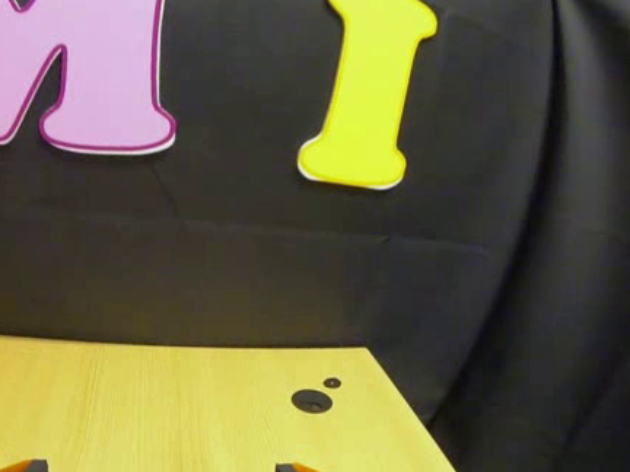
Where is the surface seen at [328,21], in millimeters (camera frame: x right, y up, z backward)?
(37, 293, -520)

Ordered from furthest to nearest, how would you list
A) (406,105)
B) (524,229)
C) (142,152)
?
(524,229), (406,105), (142,152)

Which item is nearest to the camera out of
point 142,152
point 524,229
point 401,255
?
point 142,152

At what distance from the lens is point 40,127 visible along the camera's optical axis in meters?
0.438

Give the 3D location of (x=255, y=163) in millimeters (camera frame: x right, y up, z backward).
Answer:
(-67, 97, -549)

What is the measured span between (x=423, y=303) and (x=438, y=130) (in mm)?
299

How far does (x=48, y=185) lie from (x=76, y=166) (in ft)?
0.140

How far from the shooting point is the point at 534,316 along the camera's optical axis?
75.5 cm

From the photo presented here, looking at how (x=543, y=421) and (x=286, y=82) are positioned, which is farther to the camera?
(x=543, y=421)

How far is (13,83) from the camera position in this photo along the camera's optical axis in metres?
0.409

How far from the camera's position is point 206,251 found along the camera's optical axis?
0.573 metres

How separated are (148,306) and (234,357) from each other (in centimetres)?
15.1

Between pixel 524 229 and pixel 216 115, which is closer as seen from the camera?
pixel 216 115

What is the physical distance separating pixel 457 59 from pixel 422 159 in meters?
0.176

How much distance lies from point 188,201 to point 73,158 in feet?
0.485

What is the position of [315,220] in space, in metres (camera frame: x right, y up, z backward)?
(0.002, 0.022, -0.606)

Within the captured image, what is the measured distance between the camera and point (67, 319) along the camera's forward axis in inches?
21.77

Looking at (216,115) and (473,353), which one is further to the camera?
(473,353)

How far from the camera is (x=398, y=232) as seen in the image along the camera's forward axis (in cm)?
66.1

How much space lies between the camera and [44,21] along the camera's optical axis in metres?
0.396

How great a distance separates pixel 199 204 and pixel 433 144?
13.26 inches

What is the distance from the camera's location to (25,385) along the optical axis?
46.4cm

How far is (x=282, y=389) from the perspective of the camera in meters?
0.586
